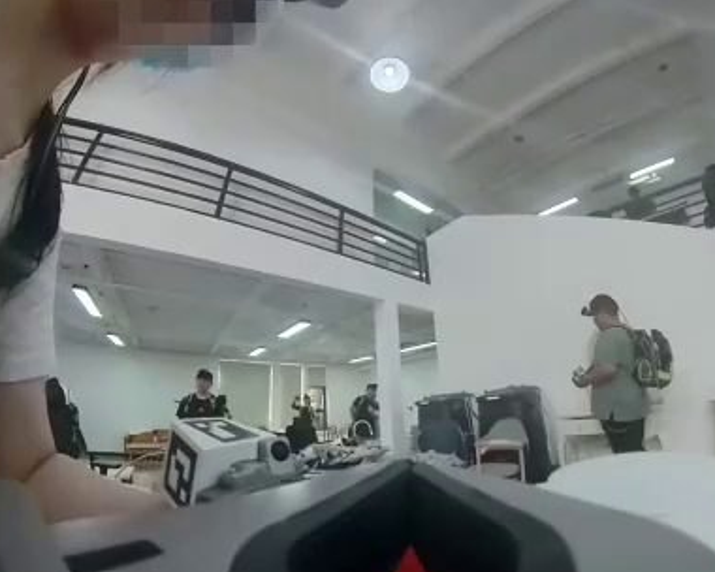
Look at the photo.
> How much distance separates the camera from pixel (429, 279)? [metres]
4.19
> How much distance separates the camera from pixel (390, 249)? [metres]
4.21
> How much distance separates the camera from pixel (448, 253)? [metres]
3.96
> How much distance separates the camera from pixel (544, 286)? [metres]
2.69
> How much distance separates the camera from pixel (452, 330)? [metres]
3.55
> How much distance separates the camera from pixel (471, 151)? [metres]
4.68
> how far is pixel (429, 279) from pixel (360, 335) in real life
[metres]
1.70
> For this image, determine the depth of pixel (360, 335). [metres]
5.08
